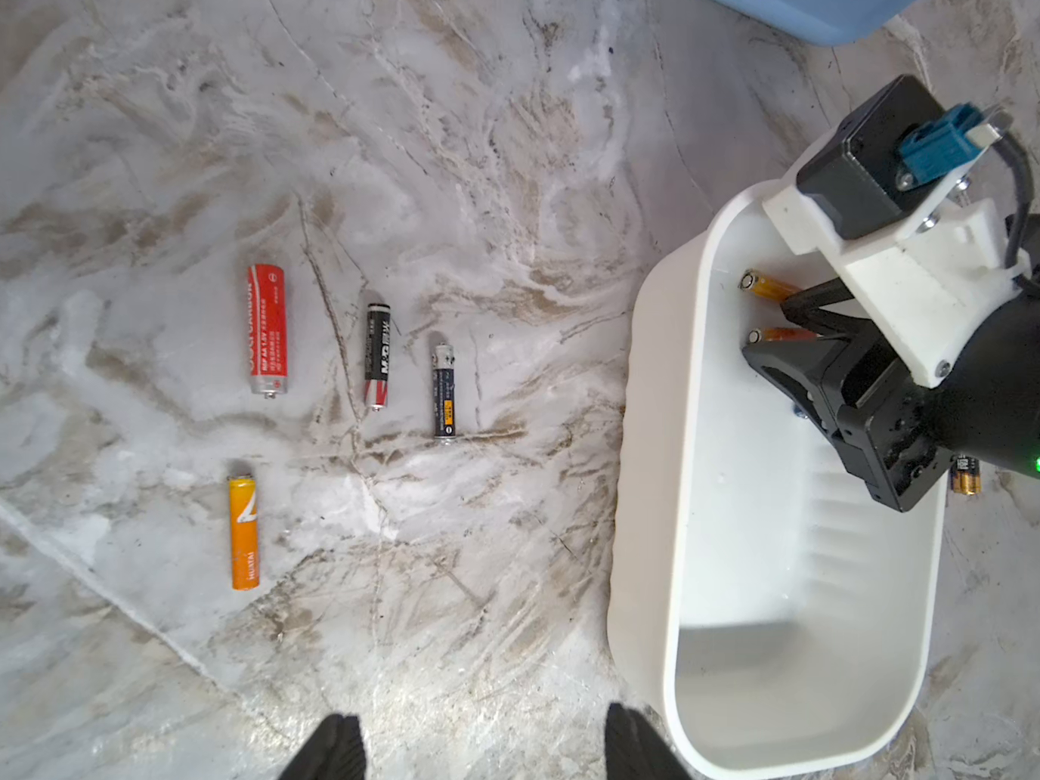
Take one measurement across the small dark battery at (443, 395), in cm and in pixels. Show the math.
Real size ≈ 4.2 cm
Endpoints: (442, 344), (445, 441)
Size in the image = √((445 - 442)² + (441 - 344)²) = 97 px
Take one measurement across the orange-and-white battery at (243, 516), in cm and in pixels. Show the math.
Real size ≈ 4.3 cm
Endpoints: (242, 476), (246, 589)
Size in the image = √((246 - 242)² + (589 - 476)²) = 113 px
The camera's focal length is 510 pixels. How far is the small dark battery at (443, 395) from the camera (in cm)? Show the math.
Distance = focal length · real size / size in the image = 510 · 4.2 / 97 = 22.1 cm
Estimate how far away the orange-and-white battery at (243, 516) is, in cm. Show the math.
Distance = focal length · real size / size in the image = 510 · 4.3 / 113 = 19.4 cm
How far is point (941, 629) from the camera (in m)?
0.367
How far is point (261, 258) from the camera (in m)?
0.211
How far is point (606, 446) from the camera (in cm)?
26.9
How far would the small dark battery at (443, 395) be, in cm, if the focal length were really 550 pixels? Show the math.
Distance = focal length · real size / size in the image = 550 · 4.2 / 97 = 23.8 cm
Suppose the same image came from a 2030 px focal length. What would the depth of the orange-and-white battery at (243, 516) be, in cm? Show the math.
Distance = focal length · real size / size in the image = 2030 · 4.3 / 113 = 77.2 cm
